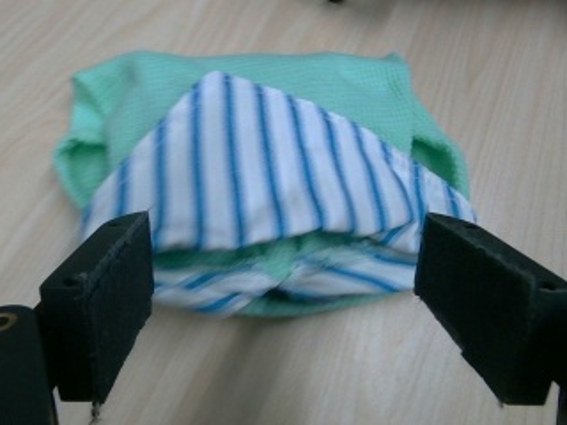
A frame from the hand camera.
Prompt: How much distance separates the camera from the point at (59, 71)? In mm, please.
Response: 186 millimeters

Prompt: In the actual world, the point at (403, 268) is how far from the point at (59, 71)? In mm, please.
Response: 190 millimeters

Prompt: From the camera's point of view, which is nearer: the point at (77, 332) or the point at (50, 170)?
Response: the point at (77, 332)

